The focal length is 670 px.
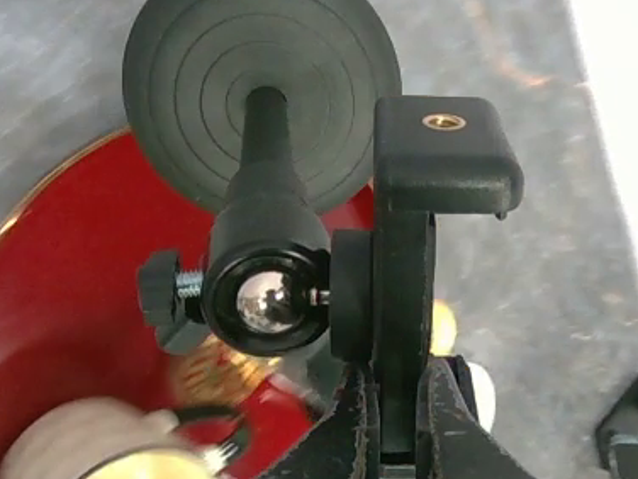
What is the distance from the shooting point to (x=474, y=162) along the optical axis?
0.11m

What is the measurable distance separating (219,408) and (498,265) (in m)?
0.30

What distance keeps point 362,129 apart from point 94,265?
183mm

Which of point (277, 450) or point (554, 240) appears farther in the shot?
point (554, 240)

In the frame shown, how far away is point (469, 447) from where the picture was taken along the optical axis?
89 millimetres

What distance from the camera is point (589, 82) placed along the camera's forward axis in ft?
2.04

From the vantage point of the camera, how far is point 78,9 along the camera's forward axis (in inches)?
14.23

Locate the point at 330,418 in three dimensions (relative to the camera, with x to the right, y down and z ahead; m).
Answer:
(0.002, 0.028, 0.105)

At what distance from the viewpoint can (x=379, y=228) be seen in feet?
0.38

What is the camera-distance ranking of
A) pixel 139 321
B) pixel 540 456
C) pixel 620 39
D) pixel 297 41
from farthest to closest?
pixel 540 456
pixel 620 39
pixel 139 321
pixel 297 41

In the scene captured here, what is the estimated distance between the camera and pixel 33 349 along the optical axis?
36.4 cm

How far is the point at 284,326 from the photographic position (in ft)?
0.52

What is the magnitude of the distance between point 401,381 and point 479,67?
1.488ft

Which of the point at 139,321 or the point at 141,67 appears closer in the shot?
the point at 141,67

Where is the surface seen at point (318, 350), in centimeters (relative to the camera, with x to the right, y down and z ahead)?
(0.0, 6.0, 35.9)

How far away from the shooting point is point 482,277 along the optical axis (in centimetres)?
56.8

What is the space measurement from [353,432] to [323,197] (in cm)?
19.0

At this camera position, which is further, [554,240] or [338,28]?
[554,240]

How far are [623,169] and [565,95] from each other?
0.14 meters

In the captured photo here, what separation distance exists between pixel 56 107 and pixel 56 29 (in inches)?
1.49

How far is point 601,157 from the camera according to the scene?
65.2 centimetres

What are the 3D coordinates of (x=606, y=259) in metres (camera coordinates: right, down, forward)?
(0.309, 0.020, 0.682)

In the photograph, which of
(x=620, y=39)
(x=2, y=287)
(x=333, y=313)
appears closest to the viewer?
(x=333, y=313)
